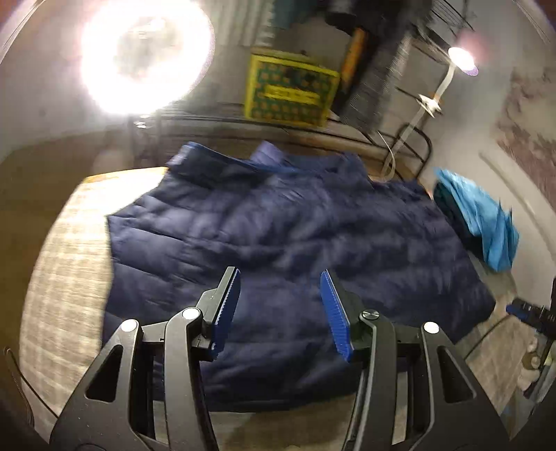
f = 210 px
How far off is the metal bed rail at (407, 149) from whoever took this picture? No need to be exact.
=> approx. 109 cm
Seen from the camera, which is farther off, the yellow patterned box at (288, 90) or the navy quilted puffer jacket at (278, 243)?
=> the yellow patterned box
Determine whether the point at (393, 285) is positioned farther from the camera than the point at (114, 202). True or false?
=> false
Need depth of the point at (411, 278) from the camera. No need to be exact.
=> approx. 24 cm
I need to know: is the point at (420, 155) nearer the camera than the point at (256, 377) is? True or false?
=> false
